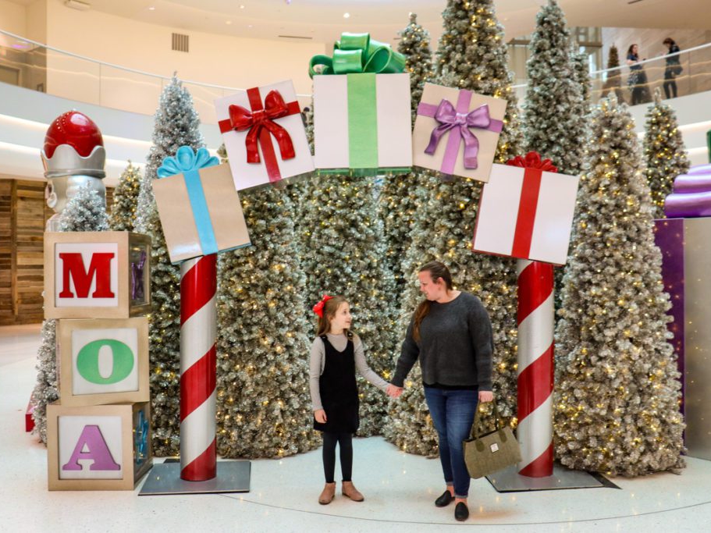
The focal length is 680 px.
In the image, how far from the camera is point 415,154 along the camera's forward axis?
4246mm

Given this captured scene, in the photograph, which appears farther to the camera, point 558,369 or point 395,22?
point 395,22

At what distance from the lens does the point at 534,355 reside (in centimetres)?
448

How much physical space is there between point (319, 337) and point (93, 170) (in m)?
2.83

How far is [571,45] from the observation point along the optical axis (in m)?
6.88

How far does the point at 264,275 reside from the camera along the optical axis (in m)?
4.99

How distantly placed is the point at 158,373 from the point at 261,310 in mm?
920

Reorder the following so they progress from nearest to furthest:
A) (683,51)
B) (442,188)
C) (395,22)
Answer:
1. (442,188)
2. (683,51)
3. (395,22)

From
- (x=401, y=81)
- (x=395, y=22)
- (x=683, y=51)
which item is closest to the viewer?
(x=401, y=81)

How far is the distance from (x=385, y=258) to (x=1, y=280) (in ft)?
41.8

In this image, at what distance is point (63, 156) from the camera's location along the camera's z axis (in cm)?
554

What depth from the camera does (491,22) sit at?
510cm

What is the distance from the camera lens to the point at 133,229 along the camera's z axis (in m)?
5.92

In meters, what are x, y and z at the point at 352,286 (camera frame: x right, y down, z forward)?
(-0.03, 0.16, 5.64)

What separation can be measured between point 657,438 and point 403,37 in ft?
13.4

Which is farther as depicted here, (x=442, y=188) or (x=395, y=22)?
(x=395, y=22)

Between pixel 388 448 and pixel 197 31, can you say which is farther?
pixel 197 31

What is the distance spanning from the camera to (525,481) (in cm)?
441

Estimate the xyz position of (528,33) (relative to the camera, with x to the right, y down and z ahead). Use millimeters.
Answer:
(4846, -6509, 19236)

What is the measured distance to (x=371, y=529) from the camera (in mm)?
3639

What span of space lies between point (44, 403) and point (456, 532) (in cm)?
343

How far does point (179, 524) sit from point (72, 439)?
1.05 meters

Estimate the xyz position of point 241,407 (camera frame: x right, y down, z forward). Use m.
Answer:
(-0.82, 1.02, 4.93)
